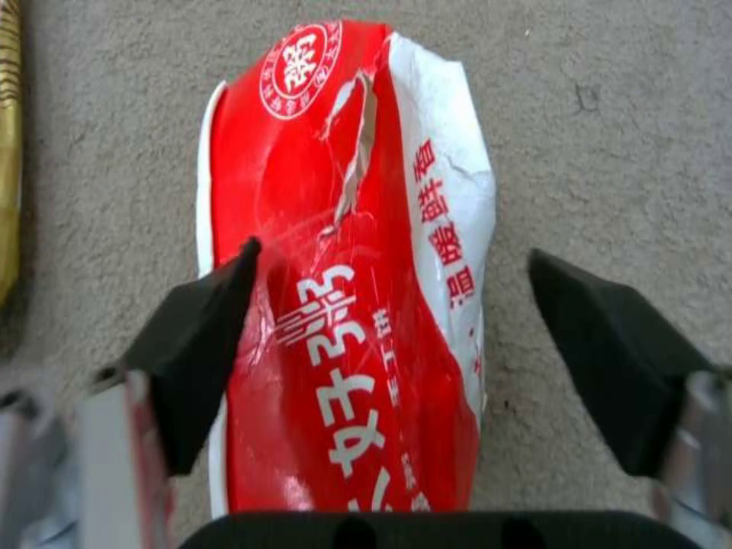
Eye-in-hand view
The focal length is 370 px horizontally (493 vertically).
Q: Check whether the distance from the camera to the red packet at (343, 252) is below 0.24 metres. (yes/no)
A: yes
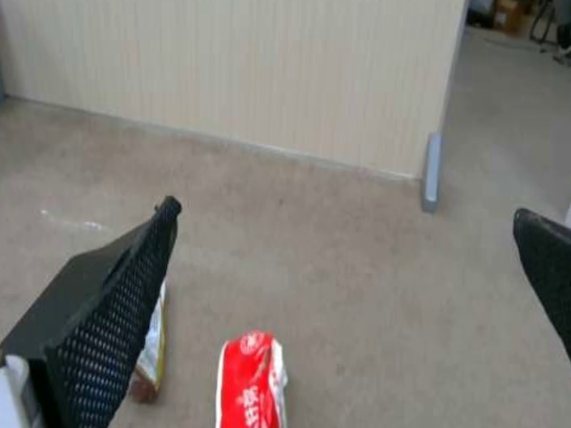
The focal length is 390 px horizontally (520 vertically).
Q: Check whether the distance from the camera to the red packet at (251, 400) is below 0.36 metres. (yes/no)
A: no
